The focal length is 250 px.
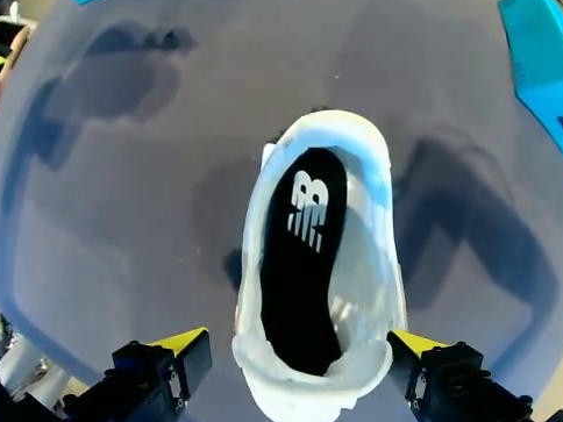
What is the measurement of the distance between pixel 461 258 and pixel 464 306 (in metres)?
0.07

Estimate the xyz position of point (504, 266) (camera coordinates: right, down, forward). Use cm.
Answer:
(30.6, 6.4, 22.6)

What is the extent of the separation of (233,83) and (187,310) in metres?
0.23

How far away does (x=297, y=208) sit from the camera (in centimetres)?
17.9

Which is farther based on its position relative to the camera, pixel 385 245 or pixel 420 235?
pixel 420 235

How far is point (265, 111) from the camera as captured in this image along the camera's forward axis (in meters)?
0.22

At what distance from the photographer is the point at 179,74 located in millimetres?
215

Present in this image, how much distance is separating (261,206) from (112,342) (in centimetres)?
27.9

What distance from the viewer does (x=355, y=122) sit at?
0.10m

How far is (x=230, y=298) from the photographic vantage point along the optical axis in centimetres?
22.4

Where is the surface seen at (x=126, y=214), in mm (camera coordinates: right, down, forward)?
(-163, -2, 220)

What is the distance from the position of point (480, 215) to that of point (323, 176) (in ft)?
0.70

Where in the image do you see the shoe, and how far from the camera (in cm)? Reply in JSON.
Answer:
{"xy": [372, 263], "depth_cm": 14.9}

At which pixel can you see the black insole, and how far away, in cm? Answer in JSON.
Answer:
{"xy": [300, 255], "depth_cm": 18.3}

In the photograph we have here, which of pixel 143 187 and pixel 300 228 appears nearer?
pixel 300 228

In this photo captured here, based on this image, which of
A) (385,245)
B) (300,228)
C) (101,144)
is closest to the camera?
(385,245)

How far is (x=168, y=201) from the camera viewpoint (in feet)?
0.72

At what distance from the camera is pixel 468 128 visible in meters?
0.22

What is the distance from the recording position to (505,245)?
0.23 m
